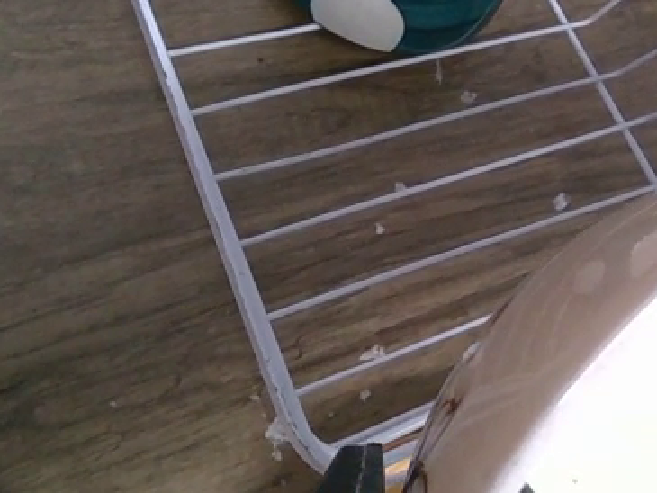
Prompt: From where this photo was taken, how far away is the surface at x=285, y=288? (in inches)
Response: 11.0 inches from the camera.

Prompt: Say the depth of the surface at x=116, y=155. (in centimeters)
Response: I'd say 29.0 centimeters.

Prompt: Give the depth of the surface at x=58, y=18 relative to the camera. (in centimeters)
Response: About 30.8 centimeters.

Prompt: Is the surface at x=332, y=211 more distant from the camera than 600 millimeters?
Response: nope

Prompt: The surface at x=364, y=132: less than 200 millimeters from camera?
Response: nope

